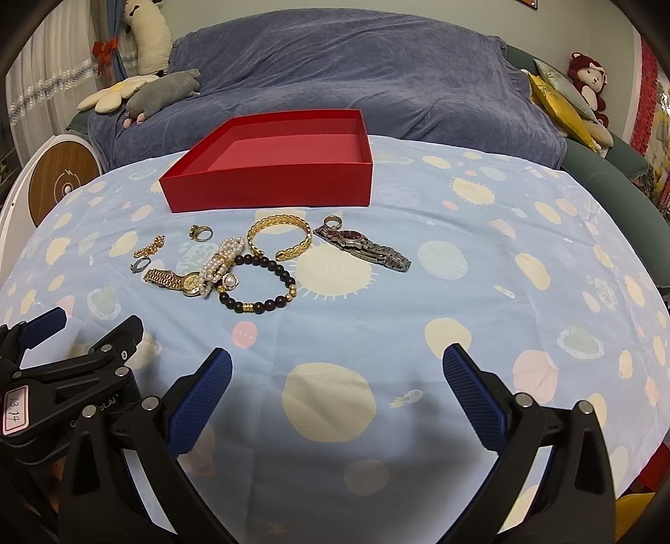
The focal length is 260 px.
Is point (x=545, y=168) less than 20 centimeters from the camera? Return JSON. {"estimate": false}
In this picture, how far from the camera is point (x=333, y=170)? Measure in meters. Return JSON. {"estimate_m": 0.233}
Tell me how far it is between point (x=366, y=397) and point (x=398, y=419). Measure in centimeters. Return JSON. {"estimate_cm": 2.4}
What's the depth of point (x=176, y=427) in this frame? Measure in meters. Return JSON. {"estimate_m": 0.055}
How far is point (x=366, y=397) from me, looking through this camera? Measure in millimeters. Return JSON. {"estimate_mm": 136}
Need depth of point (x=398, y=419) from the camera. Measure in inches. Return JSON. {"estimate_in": 4.9}
